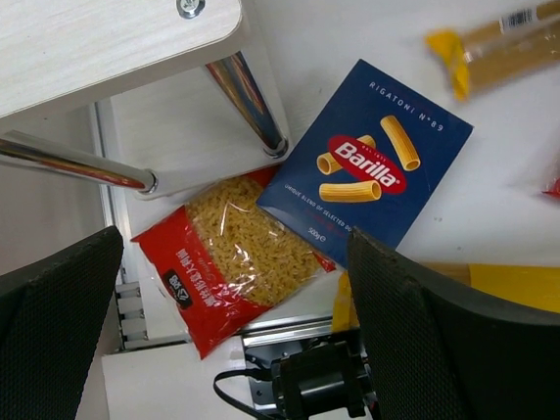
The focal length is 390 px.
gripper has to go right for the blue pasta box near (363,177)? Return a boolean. true
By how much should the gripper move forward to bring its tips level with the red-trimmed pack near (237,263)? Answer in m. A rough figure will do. 0.14m
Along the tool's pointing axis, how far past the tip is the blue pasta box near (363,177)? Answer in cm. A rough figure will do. 17cm
